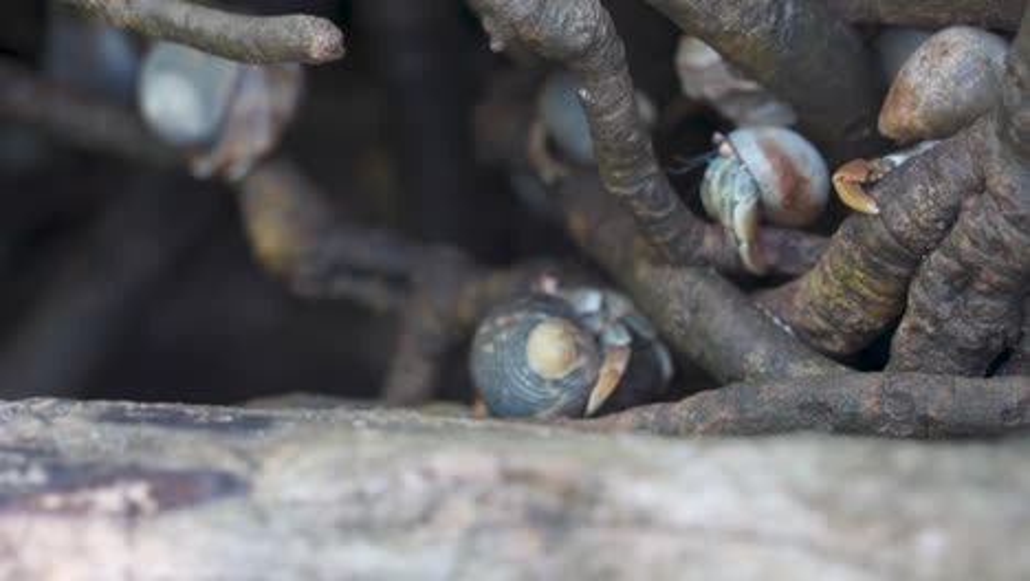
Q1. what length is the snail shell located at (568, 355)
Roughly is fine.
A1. 4 centimeters

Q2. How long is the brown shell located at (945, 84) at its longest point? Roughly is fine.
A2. 3 centimeters

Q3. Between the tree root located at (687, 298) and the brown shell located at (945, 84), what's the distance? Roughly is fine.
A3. 7 centimeters

